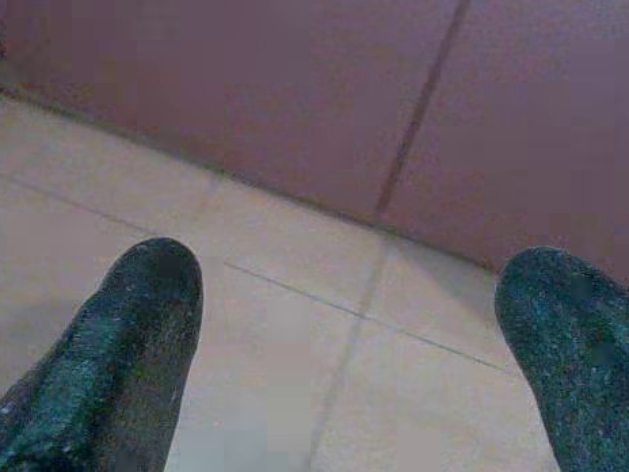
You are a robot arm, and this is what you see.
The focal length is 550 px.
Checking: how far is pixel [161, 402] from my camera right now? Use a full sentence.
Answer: The distance between the lens and pixel [161, 402] is 7.9 centimeters.
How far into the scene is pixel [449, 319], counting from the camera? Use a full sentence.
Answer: Along the camera's viewing axis, pixel [449, 319] is 83.7 centimeters out.
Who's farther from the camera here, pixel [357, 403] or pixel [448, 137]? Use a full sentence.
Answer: Measured from the camera, the farther of pixel [357, 403] and pixel [448, 137] is pixel [357, 403].
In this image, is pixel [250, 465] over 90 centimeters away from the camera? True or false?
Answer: false
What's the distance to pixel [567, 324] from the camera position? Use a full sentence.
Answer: As far as I can tell, pixel [567, 324] is 8.1 centimeters from the camera.
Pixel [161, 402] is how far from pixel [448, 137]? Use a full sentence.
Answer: The estimated distance from pixel [161, 402] to pixel [448, 137] is 61.7 centimeters.
